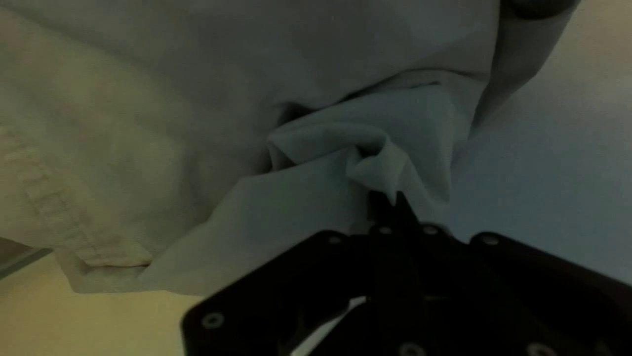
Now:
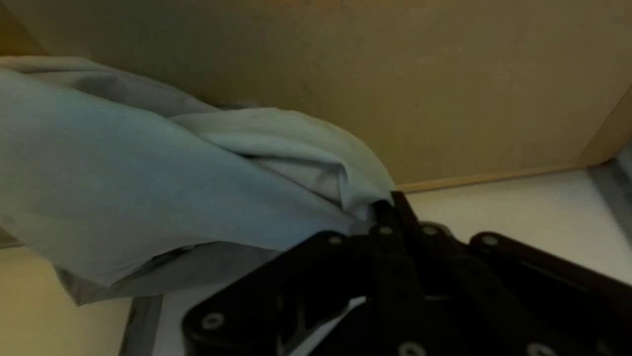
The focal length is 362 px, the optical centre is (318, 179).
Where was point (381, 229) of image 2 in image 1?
on the gripper
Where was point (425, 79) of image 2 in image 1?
out of view
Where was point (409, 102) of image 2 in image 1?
out of view
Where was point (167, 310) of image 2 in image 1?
hidden
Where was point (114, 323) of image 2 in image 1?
hidden
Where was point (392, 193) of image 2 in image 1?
on the gripper
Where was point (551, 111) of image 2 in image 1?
out of view
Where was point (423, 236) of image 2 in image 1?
on the gripper
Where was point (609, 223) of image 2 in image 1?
out of view
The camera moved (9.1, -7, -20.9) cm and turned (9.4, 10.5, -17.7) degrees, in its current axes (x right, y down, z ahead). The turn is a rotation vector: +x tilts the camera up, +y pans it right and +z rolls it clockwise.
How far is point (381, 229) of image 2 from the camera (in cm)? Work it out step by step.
Same point in image 1: it moves with the camera, so can't triangulate
Estimated depth ≈ 12.8 cm
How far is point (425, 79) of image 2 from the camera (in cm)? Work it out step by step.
Same point in image 1: out of view, so can't triangulate
Estimated depth ≈ 33.6 cm
